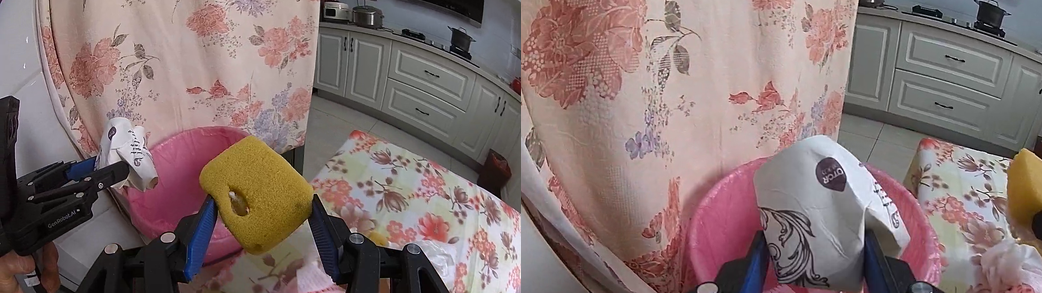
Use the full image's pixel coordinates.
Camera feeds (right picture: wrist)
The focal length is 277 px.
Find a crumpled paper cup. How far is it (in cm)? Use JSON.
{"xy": [817, 216], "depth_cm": 10.6}
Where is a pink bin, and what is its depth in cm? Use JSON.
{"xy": [726, 216], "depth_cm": 31.2}
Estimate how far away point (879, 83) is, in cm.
175.9
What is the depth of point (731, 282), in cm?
8.3
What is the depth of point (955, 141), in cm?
174.3
